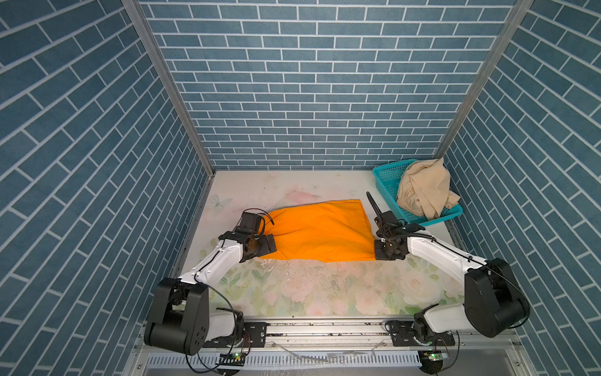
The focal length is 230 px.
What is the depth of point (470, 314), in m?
0.468
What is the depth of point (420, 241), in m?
0.590
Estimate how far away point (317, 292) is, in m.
0.848
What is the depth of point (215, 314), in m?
0.564
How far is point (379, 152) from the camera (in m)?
1.191
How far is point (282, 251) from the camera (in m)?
0.908
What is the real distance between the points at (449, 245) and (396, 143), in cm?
71.5
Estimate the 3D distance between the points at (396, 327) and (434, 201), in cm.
52.5
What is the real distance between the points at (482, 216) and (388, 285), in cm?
45.9
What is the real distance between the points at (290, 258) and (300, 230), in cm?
12.9
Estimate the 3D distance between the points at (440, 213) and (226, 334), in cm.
90.7
